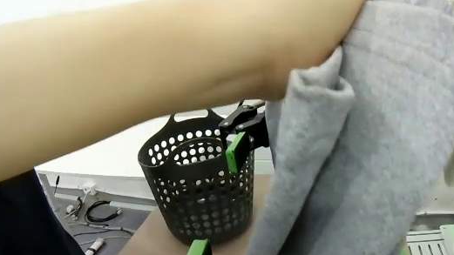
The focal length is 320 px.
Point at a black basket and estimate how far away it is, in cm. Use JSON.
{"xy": [204, 199], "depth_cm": 56.1}
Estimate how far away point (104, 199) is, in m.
2.195
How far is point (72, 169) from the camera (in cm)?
99.6
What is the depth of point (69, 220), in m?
2.047
